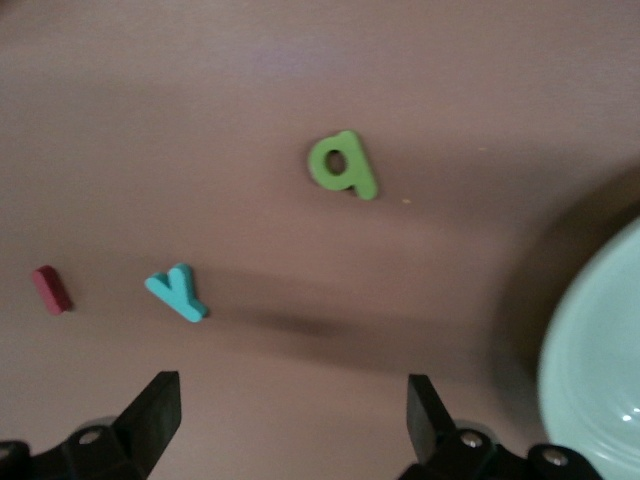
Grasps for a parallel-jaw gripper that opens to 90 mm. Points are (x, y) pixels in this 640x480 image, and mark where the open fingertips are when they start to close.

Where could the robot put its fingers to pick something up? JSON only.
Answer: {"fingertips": [[31, 294], [75, 283]]}

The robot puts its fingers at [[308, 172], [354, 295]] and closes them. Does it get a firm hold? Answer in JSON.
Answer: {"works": false, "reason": "slips"}

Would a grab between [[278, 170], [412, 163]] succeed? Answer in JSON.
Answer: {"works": true}

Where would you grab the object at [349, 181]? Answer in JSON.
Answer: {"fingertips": [[297, 189], [389, 150]]}

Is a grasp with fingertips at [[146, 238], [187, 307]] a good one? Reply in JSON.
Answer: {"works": false, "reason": "finger_hits_object"}

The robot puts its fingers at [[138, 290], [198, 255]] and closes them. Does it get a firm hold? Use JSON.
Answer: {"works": true}

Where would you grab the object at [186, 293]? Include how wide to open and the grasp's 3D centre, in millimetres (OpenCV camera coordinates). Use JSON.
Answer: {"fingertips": [[161, 242], [199, 336]], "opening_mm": 58, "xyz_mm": [-77, 27, 210]}

